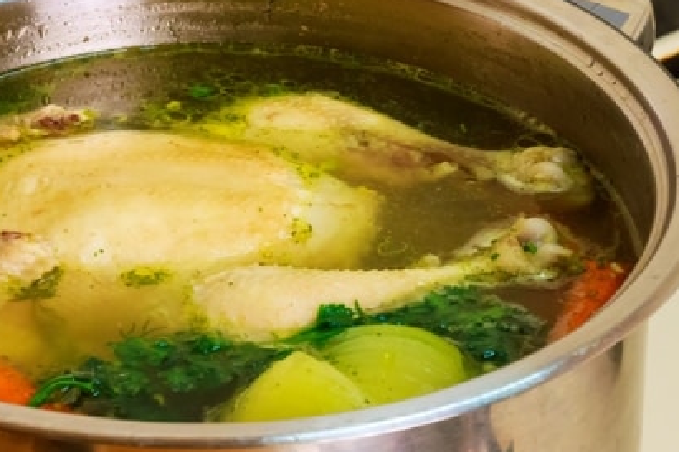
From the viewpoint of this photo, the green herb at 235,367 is 26.4 inches away.
